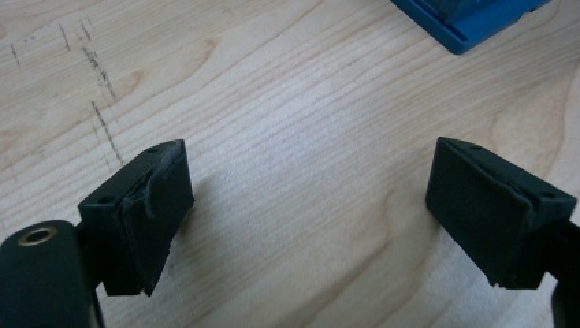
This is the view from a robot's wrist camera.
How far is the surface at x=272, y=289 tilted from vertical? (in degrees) 90
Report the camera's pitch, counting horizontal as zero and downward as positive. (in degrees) 66
